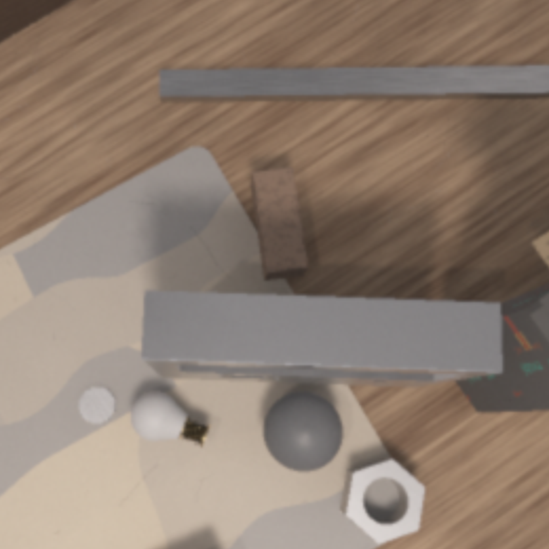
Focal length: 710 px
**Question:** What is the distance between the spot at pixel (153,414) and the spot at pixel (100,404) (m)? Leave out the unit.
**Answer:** 0.041

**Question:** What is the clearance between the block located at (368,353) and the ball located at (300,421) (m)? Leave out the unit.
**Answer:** 0.006

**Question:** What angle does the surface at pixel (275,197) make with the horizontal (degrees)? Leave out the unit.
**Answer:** 0

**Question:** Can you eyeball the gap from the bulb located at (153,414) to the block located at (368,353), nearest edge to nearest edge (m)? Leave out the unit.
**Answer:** 0.009

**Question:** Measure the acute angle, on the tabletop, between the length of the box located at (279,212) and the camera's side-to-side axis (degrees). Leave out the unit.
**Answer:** 82

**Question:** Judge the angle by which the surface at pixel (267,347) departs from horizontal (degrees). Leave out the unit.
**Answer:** 0

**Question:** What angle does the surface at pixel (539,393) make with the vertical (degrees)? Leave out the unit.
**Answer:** 0

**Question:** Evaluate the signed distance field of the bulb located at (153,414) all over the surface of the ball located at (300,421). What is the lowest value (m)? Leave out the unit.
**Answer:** 0.029

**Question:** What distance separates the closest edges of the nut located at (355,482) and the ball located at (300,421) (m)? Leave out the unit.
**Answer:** 0.013

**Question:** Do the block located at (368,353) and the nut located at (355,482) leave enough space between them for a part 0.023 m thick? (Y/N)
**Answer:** Y.

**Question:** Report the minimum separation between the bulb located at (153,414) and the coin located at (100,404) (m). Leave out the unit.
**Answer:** 0.013

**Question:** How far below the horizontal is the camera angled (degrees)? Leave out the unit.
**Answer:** 77

